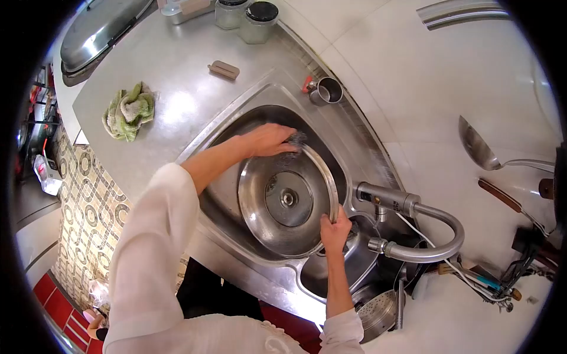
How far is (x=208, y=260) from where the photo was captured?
0.418 m

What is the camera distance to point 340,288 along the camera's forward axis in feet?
1.142

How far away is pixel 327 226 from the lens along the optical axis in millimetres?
383

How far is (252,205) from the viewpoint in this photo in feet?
1.765

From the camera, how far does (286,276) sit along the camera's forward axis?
0.504m

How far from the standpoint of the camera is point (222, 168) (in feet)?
0.931

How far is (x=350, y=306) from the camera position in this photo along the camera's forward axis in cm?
33.9

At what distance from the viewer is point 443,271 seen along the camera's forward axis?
1.545 ft

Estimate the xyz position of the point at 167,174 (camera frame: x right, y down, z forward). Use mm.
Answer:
(-159, -18, 194)

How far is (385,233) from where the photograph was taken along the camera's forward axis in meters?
0.610

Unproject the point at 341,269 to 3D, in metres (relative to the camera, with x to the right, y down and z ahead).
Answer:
(0.111, 0.182, 0.367)

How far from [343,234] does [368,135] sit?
299 mm

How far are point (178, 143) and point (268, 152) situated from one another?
0.216m

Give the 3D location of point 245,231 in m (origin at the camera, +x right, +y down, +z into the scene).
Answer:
(-0.150, 0.144, 0.577)
